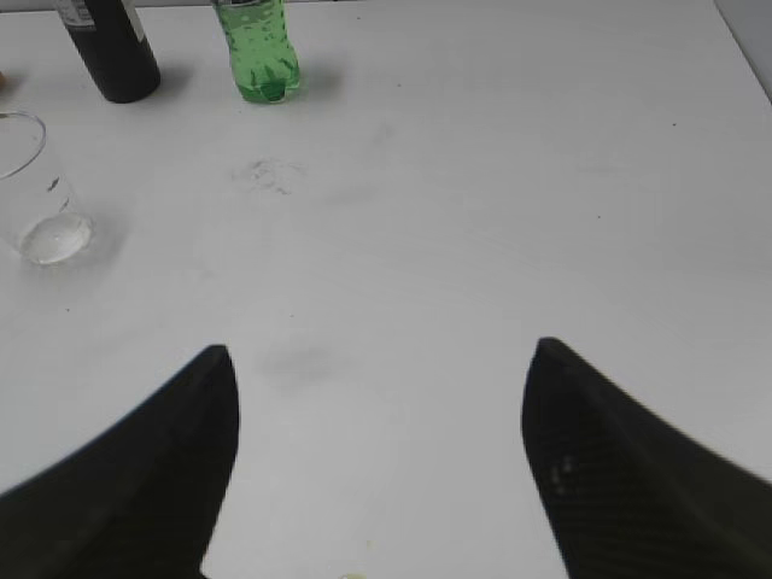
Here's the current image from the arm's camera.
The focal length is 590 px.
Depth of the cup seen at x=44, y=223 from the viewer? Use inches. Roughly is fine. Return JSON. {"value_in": 16}
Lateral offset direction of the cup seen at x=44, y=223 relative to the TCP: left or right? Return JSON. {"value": "left"}
